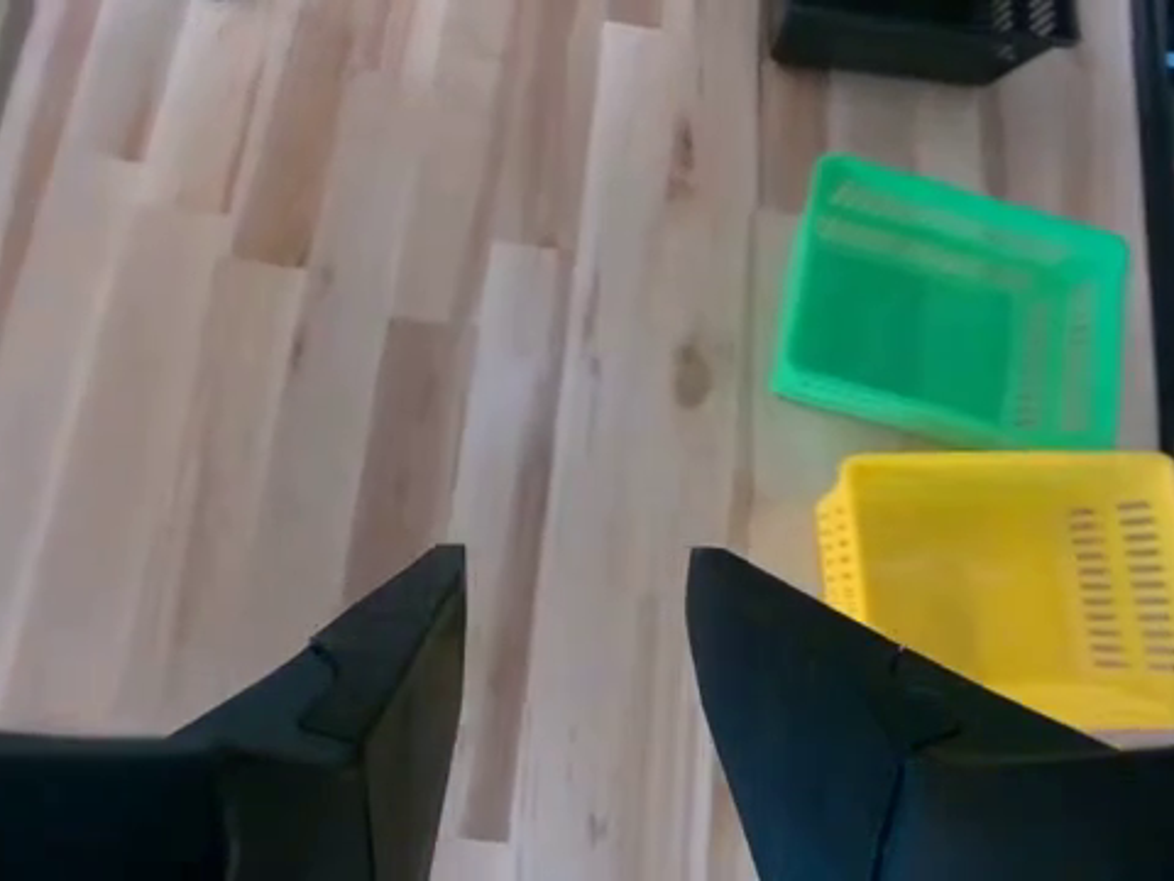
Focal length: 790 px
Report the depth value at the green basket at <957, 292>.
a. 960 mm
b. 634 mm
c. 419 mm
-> c
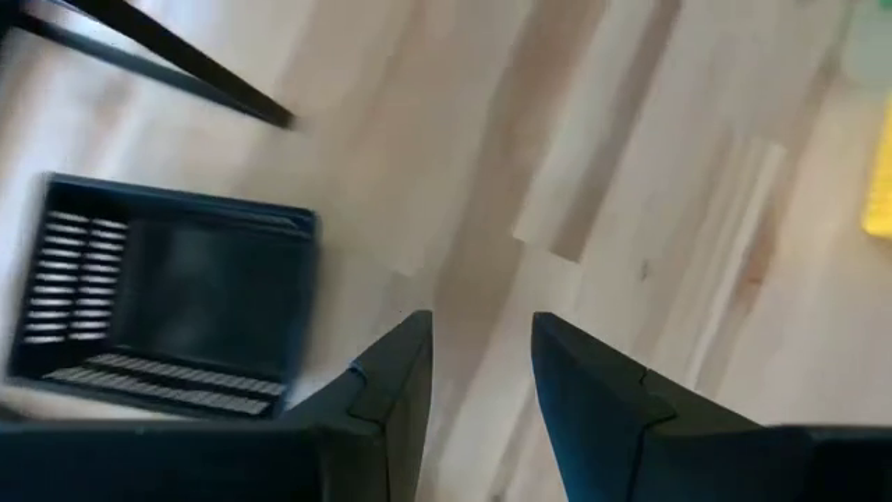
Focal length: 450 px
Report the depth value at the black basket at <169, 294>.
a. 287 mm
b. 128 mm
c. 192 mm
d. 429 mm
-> a
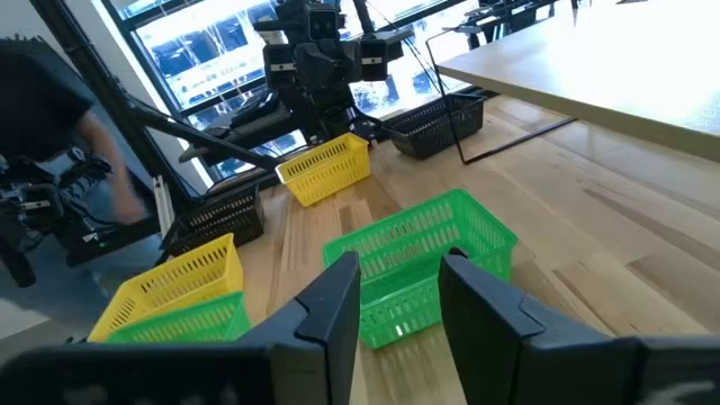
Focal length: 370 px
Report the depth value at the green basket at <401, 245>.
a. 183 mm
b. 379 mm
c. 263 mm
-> b
